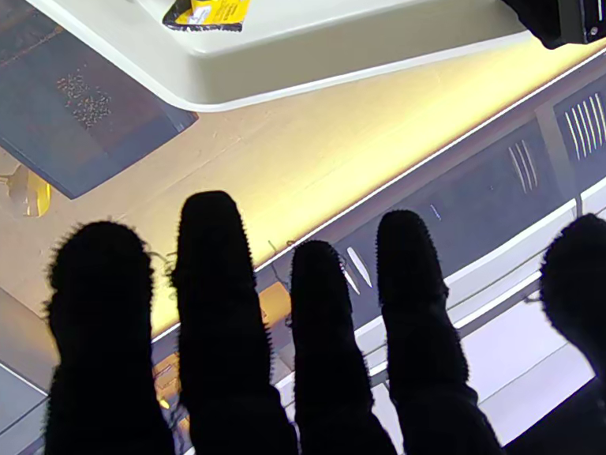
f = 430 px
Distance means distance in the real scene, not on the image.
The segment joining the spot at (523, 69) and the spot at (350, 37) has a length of fifteen inches.
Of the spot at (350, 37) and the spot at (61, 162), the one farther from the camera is the spot at (61, 162).
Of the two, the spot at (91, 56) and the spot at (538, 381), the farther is the spot at (538, 381).
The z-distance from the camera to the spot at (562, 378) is twenty-seven inches.
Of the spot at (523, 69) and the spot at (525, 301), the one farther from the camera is the spot at (525, 301).
